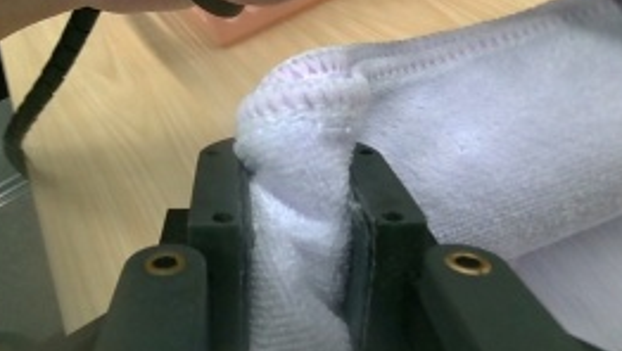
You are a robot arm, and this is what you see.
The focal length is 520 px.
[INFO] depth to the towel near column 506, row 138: 14.0 centimeters
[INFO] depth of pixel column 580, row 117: 14.3 centimeters
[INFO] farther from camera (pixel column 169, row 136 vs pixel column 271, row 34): Pixel column 271, row 34
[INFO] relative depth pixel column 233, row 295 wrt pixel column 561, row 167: -6.5 centimeters
